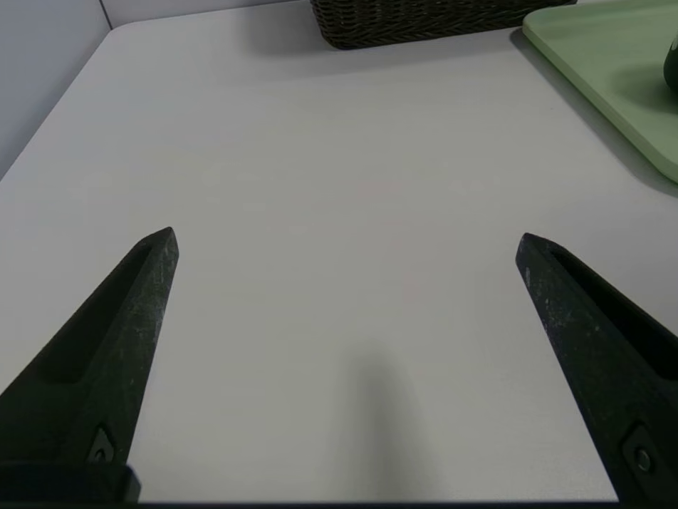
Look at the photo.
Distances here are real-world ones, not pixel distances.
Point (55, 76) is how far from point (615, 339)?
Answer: Around 50.2 centimeters.
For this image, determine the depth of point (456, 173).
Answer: Around 28.6 centimeters.
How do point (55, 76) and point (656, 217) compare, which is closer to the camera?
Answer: Point (656, 217).
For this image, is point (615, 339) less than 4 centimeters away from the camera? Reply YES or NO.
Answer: NO.
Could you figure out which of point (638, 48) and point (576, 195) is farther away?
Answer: Point (638, 48).
